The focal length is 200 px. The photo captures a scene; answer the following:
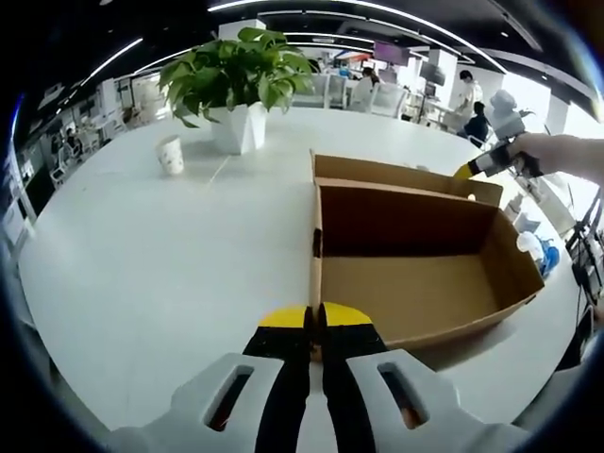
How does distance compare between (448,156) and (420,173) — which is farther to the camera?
(448,156)

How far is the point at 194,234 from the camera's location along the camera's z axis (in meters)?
0.26

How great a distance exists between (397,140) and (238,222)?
1.958 ft

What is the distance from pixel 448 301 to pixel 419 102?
4.59m

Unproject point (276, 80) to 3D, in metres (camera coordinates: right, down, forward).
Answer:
(-0.076, -0.315, 0.375)

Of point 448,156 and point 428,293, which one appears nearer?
point 428,293

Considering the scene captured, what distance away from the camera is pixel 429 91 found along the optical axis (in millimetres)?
2713

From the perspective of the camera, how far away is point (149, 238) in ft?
0.81

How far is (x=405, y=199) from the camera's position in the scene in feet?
0.67

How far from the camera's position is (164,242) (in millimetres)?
246

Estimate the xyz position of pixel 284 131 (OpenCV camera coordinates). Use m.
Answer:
(-0.081, -0.273, 0.586)

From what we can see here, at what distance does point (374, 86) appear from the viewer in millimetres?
1806

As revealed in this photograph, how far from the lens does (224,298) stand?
197 mm

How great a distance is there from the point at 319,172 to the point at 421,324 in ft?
0.94

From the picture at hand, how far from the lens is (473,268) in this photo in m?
0.23

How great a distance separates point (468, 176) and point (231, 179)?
1.468 feet

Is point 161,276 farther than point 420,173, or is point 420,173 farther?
point 420,173

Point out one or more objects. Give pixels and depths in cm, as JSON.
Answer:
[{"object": "paper cup", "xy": [171, 154], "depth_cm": 34.9}, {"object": "cardboard shoe box", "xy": [415, 283], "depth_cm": 21.3}, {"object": "potted plant", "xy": [241, 85], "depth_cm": 32.2}]
